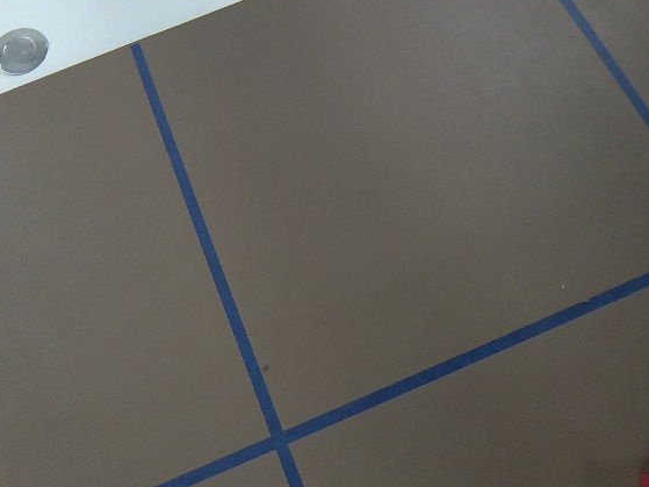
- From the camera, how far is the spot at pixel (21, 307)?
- Approximately 45.6 centimeters
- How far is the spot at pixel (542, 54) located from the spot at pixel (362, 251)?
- Approximately 25.4 centimeters
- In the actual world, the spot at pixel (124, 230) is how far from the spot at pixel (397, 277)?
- Approximately 24.2 centimeters
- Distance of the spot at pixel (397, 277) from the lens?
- Approximately 45.1 centimeters
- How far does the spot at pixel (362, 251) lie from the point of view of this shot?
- Approximately 45.9 centimeters
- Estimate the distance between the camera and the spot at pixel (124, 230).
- Approximately 47.2 centimeters
